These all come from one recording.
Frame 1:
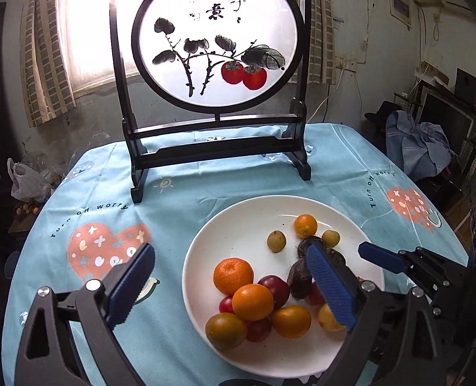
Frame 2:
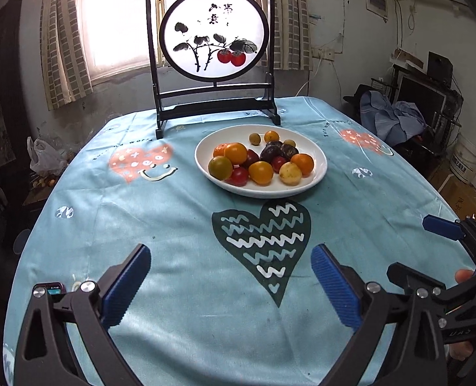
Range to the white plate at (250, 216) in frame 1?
300 millimetres
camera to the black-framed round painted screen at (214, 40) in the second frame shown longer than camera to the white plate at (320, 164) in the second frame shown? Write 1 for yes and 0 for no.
1
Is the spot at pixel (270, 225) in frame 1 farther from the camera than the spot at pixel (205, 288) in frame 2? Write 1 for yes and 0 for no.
1
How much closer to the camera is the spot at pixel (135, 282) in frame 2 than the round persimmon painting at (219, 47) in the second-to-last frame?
186 millimetres
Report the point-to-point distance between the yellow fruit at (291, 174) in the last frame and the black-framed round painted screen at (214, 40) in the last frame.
427 millimetres
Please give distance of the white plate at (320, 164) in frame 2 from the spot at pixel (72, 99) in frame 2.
1233 millimetres
